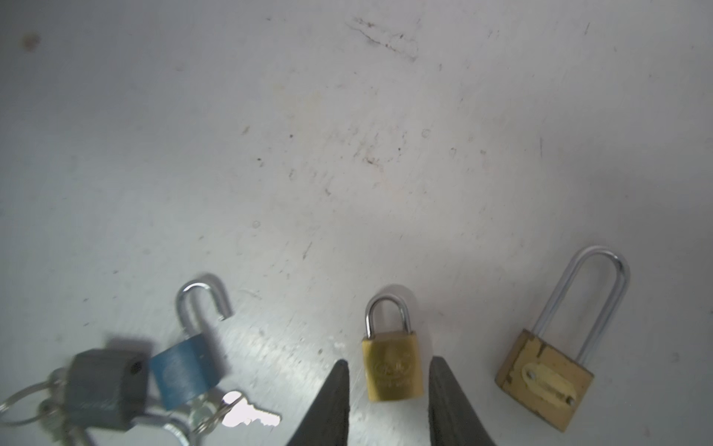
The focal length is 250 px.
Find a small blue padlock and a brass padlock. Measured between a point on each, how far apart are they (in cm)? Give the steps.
Small blue padlock: at (184, 369), depth ≈ 11.3 cm
Brass padlock: at (548, 381), depth ≈ 9.9 cm
Difference in the image plane ≈ 15.7 cm
Depth difference = 11.3 − 9.9 = 1.4 cm
Distance = √(difference in the image plane² + depth difference²) = √(15.7² + 1.4²) = 15.8 cm
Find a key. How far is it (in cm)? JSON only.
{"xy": [243, 414], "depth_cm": 12.0}
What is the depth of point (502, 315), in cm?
11.2
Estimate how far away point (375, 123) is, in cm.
12.3
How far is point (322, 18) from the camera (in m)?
0.129
